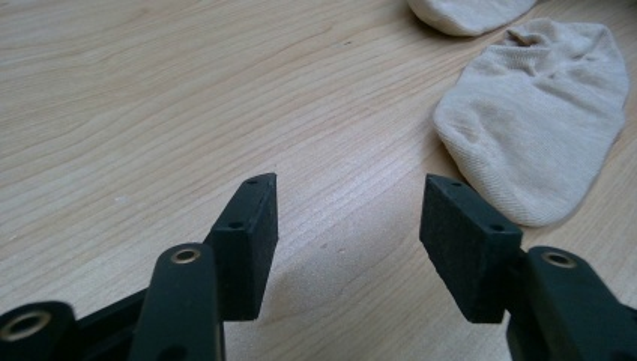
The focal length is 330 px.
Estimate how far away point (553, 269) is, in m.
0.060
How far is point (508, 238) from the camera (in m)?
0.067
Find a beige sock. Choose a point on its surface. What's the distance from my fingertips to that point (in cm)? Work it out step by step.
Where the fingertips would meet: pixel (346, 202), depth ≈ 11.4 cm
Beige sock: pixel (529, 113), depth ≈ 16.5 cm
Forward = object depth − fingertip depth = 16.5 − 11.4 = 5.1 cm
Right of the fingertips ≈ 9.8 cm
Down from the fingertips ≈ -4.2 cm
Distance = √(forward² + right² + down²) = √(5.1² + 9.8² + (-4.2)²) = 11.8 cm
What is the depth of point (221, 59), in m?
0.198
